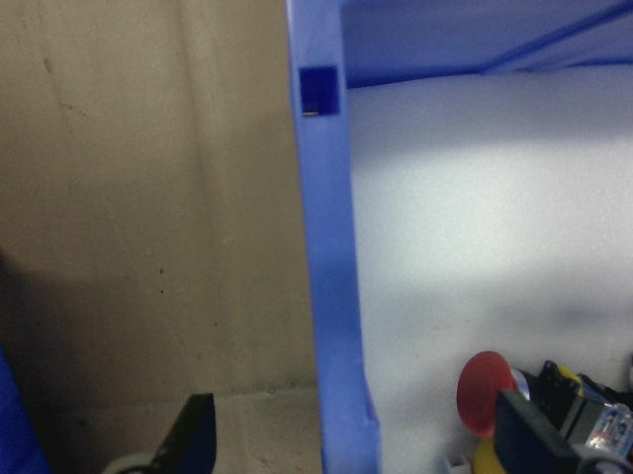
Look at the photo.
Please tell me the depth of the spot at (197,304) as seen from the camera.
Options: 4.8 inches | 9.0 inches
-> 9.0 inches
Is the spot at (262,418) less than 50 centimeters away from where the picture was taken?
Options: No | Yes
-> Yes
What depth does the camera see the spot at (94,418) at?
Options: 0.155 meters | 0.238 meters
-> 0.238 meters
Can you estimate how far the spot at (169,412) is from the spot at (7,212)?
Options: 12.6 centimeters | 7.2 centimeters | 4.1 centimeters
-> 12.6 centimeters
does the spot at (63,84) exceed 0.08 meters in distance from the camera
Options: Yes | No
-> Yes
